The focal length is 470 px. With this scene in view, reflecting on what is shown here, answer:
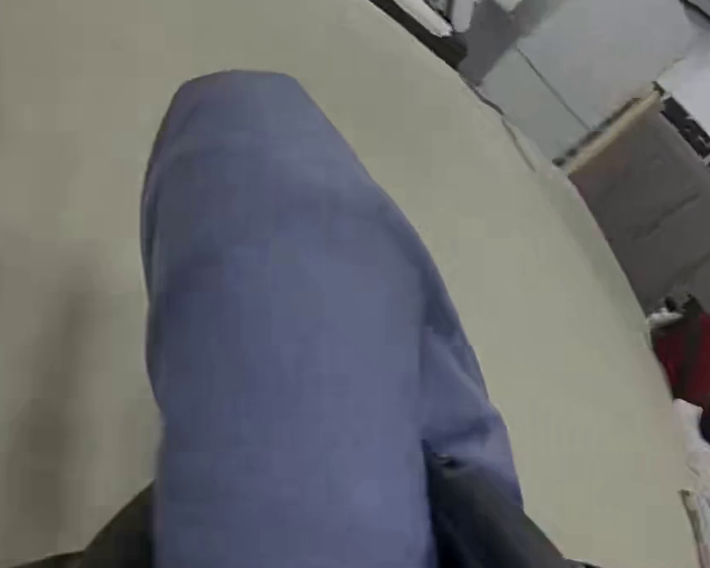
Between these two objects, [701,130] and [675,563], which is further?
[701,130]

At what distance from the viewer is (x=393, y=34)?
817mm

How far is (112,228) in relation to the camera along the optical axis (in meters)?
0.191

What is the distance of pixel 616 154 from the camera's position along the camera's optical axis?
3.973 feet

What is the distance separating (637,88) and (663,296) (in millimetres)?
2839

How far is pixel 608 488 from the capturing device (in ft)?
1.329

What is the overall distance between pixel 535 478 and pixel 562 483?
0.162 ft

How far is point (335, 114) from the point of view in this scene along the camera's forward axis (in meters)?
0.415

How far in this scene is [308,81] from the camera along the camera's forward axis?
0.416 meters

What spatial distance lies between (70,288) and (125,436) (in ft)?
0.200

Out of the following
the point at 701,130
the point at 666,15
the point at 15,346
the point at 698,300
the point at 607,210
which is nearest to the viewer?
the point at 15,346

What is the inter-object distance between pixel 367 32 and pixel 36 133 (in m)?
0.631

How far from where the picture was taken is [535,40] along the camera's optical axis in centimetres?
279.5

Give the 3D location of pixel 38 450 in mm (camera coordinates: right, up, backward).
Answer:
(-101, -57, -127)

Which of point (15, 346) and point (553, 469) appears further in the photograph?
point (553, 469)

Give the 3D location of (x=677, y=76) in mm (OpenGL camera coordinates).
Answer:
(5174, 3121, -5937)

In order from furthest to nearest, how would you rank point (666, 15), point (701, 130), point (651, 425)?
point (701, 130) > point (666, 15) > point (651, 425)

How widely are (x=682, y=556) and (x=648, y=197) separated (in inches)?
36.57

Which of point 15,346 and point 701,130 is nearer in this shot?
point 15,346

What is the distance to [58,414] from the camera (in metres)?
0.138

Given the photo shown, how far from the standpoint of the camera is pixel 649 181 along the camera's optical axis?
1.112 meters

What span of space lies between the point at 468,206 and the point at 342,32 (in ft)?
0.985

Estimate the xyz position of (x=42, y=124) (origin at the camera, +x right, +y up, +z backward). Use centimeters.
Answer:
(-15.0, 7.4, -18.6)
